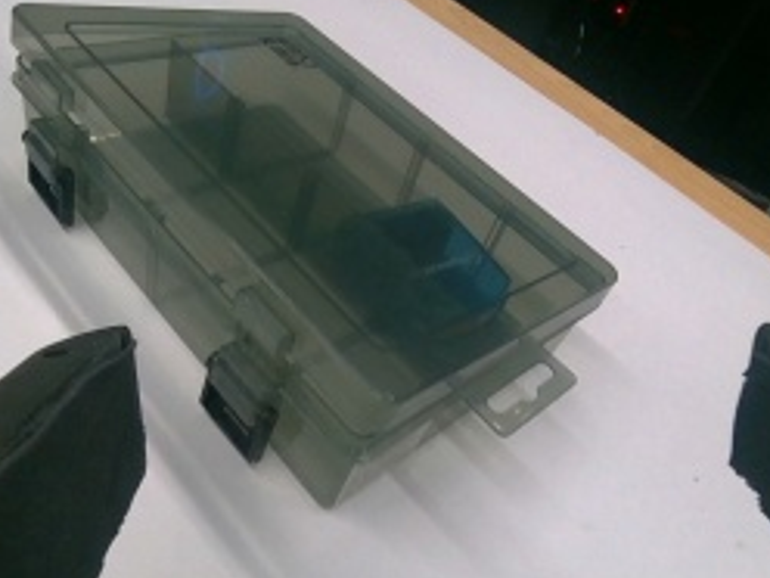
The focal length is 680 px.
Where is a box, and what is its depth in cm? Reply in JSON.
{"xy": [290, 231], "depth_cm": 27.2}
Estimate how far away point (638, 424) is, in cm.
26.6
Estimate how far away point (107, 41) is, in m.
0.245
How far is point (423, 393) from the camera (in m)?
0.170
